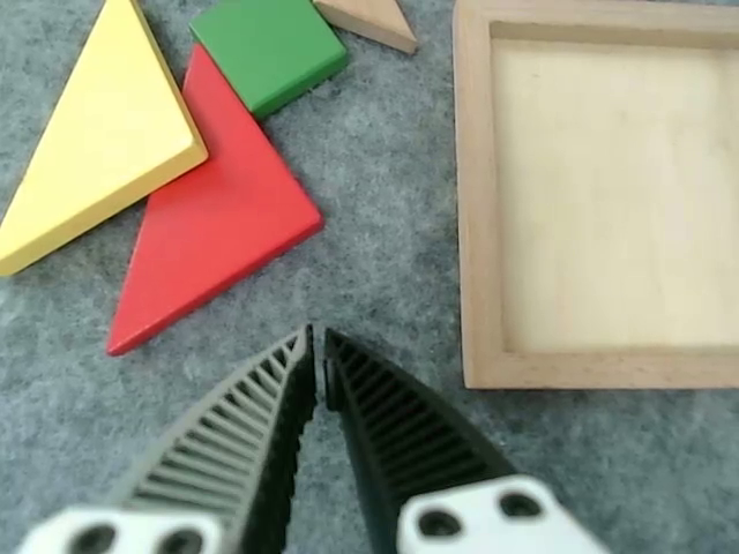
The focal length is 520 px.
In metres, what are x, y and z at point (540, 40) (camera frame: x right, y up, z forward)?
(0.056, 0.077, 0.169)

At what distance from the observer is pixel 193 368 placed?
14.5cm

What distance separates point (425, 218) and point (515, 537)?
0.10 m

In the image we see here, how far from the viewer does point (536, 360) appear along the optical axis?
147 millimetres

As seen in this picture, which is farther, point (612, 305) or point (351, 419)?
point (612, 305)

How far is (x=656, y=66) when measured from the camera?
6.73 inches

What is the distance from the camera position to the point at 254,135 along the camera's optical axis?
0.500 feet

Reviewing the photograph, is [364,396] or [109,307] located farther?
[109,307]

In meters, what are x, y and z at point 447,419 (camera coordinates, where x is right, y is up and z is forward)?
(0.015, -0.026, 0.098)

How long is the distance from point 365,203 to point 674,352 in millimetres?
101

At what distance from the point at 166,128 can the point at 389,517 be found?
11.2 centimetres

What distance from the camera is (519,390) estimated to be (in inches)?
5.89

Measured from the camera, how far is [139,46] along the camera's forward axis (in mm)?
146

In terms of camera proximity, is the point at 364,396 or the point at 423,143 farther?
the point at 423,143

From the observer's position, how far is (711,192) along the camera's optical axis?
0.541ft

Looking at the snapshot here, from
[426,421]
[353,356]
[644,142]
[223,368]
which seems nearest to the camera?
[426,421]

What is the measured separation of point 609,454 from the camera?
147 millimetres

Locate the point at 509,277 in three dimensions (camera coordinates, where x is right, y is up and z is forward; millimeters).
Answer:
(42, 0, 155)

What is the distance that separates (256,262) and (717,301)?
138 millimetres

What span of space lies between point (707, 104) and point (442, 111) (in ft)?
0.29

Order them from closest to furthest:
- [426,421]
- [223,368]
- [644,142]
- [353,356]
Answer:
[426,421] → [353,356] → [223,368] → [644,142]

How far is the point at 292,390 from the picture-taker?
11.0cm

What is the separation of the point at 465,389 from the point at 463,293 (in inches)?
1.07
